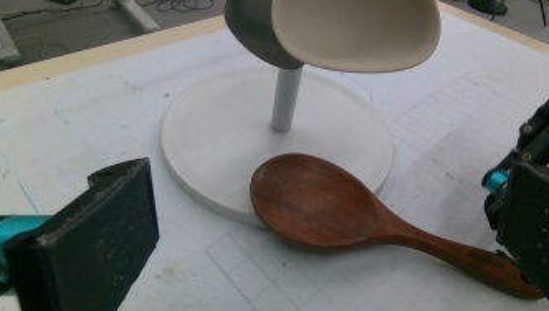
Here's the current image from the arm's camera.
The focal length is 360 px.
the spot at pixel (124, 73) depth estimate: 39.0 centimetres.
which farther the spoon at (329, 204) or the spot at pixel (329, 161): The spot at pixel (329, 161).
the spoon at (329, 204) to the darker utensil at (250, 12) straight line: 13.9 centimetres.
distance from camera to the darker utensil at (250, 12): 22.0 centimetres.
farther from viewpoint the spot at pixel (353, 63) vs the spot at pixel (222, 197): The spot at pixel (222, 197).
